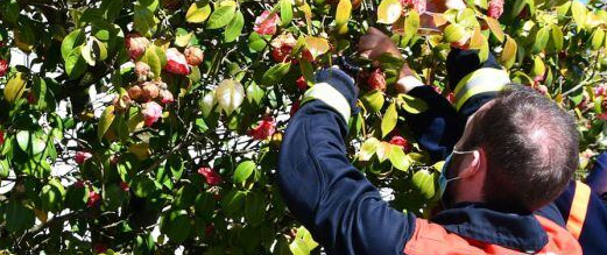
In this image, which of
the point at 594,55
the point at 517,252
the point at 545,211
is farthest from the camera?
the point at 594,55

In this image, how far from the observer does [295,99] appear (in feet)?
9.49

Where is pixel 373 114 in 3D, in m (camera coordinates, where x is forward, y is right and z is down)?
(2.67, 0.18, -0.03)

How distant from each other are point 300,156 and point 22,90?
3.19ft

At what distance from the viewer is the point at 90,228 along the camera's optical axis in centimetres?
338

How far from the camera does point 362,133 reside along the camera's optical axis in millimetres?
2639

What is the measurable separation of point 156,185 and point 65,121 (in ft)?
1.17

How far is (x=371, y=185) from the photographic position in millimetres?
2056

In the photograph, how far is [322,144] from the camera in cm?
208

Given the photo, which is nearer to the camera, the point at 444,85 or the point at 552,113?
the point at 552,113

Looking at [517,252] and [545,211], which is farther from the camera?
[545,211]

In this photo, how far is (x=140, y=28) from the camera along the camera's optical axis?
2.39 m

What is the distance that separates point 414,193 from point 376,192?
69 cm

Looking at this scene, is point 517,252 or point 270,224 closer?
point 517,252

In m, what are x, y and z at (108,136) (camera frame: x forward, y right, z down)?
(2.55, -0.50, 0.02)

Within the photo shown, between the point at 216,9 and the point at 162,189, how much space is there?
0.69 meters

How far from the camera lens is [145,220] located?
341 cm

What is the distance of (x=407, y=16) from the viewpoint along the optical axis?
250cm

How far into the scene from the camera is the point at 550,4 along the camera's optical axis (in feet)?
9.44

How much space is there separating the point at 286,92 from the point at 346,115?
2.13 ft

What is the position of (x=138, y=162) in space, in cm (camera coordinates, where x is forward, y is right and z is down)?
(273, -45, 10)

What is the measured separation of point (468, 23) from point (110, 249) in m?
1.20

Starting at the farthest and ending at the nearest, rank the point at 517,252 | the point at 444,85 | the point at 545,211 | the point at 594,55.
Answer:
the point at 594,55 > the point at 444,85 > the point at 545,211 > the point at 517,252
